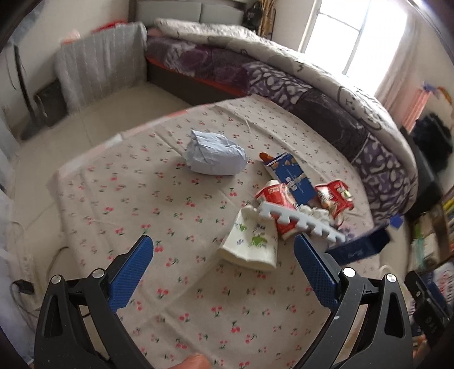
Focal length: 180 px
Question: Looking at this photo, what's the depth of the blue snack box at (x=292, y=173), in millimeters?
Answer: About 306 mm

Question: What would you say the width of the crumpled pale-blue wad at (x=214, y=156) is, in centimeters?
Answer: About 7.3 cm

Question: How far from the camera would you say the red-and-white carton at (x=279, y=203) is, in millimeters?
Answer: About 254 mm

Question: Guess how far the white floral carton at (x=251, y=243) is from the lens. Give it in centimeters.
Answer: About 22.3 cm

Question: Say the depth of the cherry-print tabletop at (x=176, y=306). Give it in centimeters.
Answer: About 18.1 cm

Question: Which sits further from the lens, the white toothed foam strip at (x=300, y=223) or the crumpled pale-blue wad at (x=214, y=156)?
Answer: The crumpled pale-blue wad

